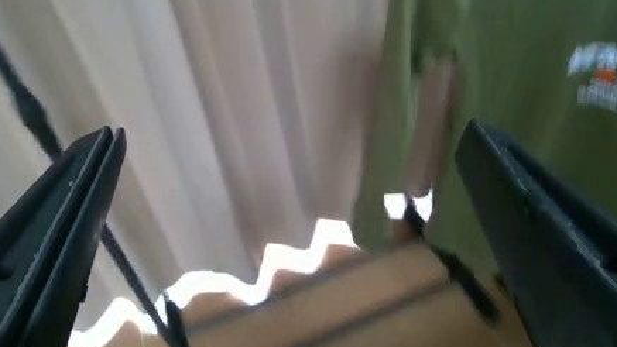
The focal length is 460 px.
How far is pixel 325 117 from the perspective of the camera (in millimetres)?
1033

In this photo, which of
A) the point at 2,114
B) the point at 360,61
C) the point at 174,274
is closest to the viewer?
the point at 2,114

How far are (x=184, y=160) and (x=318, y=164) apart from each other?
34.4 cm

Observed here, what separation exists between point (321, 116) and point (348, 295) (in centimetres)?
50.7

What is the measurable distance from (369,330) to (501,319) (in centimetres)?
31.7

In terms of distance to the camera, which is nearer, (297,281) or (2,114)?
(2,114)

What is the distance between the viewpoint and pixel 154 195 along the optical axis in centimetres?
104.4

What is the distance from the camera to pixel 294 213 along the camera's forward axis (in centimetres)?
120.7

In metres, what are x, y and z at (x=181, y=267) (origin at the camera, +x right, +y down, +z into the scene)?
(-0.356, 0.261, 1.268)

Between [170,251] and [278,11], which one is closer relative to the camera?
[278,11]

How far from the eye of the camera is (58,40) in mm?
718

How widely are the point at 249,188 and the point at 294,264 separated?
1.099 ft

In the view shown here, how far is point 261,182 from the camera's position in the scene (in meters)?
1.10

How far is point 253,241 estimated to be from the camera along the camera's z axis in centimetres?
118.1

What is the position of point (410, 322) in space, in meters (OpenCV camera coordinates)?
(0.247, 0.367, 1.189)

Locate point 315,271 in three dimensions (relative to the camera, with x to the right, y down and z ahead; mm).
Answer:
(16, 271, 1309)

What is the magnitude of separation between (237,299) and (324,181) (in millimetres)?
418

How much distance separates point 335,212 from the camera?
127.3 centimetres

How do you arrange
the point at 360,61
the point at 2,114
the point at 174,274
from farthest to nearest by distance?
1. the point at 174,274
2. the point at 360,61
3. the point at 2,114

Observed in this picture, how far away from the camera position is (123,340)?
122.2cm

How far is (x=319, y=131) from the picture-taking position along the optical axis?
105.6 centimetres

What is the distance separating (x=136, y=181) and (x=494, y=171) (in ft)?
3.21

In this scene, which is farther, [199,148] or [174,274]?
[174,274]
